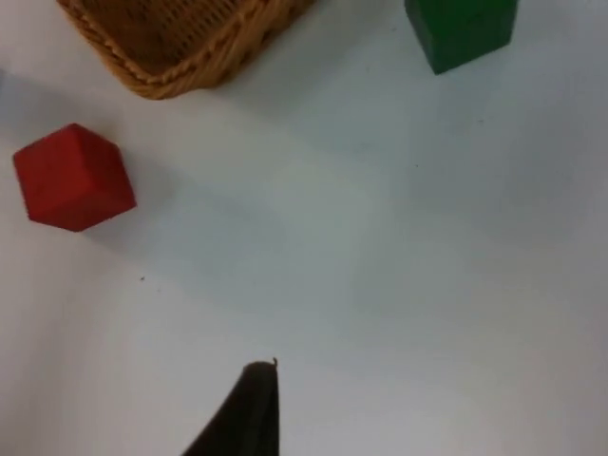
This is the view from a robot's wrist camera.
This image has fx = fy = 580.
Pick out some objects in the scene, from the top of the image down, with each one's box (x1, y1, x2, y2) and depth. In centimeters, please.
- brown wicker basket: [57, 0, 314, 99]; 39.7 cm
- green block: [406, 0, 518, 74]; 32.2 cm
- red cube: [13, 124, 137, 232]; 35.8 cm

